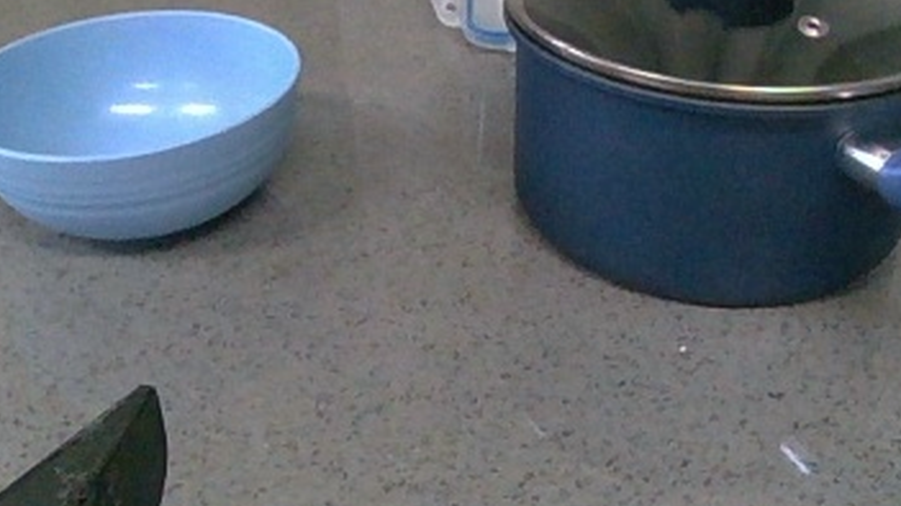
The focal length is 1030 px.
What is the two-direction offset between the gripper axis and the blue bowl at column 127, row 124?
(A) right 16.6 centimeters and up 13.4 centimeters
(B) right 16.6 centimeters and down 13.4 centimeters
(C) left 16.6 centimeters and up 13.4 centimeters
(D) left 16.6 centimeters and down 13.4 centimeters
D
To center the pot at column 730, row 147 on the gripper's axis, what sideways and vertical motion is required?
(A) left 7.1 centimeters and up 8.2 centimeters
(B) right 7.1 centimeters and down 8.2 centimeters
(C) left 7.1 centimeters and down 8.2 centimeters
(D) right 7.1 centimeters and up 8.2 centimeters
B
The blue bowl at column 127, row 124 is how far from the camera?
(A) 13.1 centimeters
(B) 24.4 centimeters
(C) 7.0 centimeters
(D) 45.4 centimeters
D
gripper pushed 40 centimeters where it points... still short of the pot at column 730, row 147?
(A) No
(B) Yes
A
